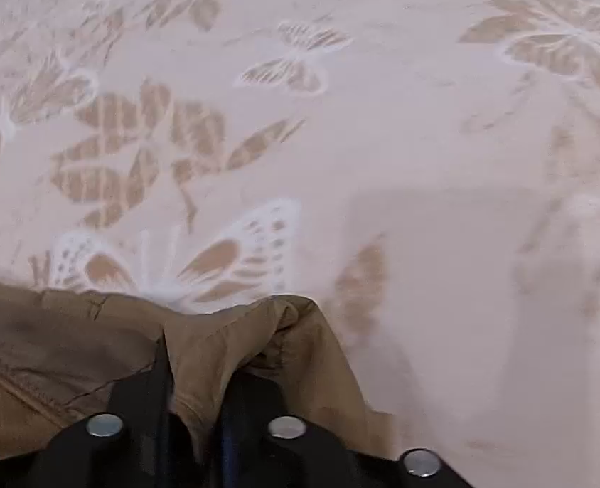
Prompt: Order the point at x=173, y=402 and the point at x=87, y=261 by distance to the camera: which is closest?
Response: the point at x=173, y=402

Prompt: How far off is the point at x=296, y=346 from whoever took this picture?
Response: 116 mm

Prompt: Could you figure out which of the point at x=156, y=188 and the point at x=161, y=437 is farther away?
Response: the point at x=156, y=188

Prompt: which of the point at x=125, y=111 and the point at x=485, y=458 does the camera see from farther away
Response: the point at x=125, y=111

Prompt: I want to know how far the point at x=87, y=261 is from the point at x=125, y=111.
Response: 98 mm

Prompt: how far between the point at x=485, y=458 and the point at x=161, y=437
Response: 92 mm

